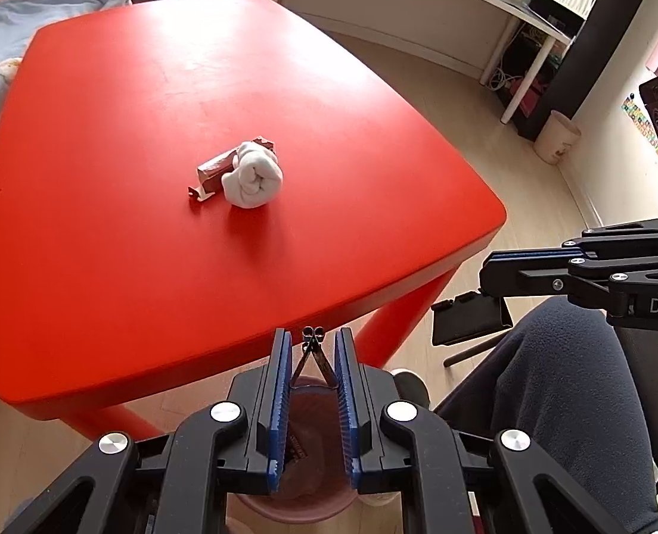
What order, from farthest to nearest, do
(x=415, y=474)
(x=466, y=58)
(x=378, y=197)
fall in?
1. (x=466, y=58)
2. (x=378, y=197)
3. (x=415, y=474)

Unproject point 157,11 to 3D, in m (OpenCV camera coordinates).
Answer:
(-0.325, -0.490, 0.519)

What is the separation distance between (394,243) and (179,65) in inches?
14.44

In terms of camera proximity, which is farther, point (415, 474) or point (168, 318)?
point (168, 318)

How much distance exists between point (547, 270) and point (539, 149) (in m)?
1.815

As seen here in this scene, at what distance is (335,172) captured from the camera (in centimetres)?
34.5

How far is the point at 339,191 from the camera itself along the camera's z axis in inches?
13.00

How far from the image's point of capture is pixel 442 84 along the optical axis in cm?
172.6

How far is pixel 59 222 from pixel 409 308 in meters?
0.461

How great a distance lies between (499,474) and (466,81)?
89.93 inches

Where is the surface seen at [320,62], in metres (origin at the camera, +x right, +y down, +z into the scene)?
(-0.010, -0.305, 0.486)

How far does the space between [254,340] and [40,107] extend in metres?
0.384

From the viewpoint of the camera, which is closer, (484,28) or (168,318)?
(168,318)

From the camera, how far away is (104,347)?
0.652ft

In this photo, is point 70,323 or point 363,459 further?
point 70,323

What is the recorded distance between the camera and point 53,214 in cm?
23.9

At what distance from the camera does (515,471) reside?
59 millimetres

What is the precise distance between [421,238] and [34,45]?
689 millimetres

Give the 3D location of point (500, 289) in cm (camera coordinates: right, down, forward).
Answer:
(8.1, 1.1, 15.9)

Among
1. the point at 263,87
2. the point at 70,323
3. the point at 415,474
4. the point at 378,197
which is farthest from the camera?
the point at 263,87

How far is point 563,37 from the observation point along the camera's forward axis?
1170mm

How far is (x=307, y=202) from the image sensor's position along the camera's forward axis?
0.313 m

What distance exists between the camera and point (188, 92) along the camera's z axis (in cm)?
37.3
